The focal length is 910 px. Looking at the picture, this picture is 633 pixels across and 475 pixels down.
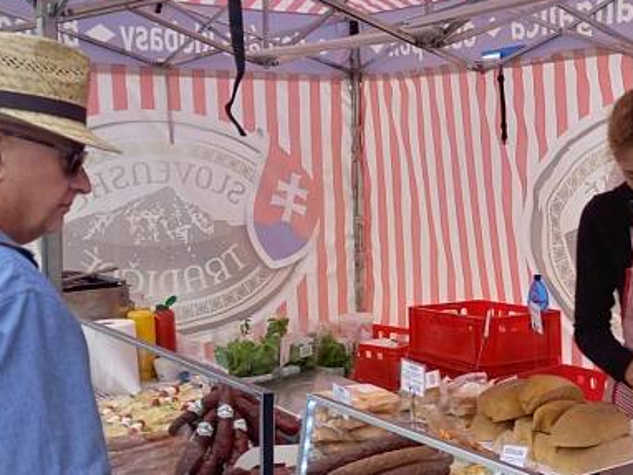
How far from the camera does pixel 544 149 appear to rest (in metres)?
6.64

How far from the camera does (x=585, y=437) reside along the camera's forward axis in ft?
9.10

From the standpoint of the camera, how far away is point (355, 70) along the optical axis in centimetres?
835

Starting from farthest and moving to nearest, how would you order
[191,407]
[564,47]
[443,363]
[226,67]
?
[226,67] > [564,47] > [443,363] > [191,407]

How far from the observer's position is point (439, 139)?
7665 millimetres

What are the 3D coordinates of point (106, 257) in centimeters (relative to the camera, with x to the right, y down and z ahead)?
(-166, 16, 763)

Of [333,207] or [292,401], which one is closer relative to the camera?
[292,401]

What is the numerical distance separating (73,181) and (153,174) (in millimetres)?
5783

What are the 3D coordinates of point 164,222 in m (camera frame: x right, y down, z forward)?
(-1.24, -0.12, 7.85)

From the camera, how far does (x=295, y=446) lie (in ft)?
8.54

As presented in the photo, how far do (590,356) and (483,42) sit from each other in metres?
4.07

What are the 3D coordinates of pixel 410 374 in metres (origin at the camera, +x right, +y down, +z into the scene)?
(0.33, 0.48, 3.19)

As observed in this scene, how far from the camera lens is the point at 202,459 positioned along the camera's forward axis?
286 centimetres

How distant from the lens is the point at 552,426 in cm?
292

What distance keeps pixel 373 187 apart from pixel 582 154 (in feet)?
8.55

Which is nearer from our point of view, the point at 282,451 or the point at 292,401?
the point at 282,451

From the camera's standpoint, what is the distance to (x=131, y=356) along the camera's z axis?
4.17m

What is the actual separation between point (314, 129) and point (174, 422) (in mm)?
5381

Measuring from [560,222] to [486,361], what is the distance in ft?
6.70

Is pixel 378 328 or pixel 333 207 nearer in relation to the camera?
pixel 378 328

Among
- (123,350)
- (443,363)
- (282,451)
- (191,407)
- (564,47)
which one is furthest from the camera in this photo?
(564,47)

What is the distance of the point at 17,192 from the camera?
1.96 meters

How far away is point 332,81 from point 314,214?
3.99 feet
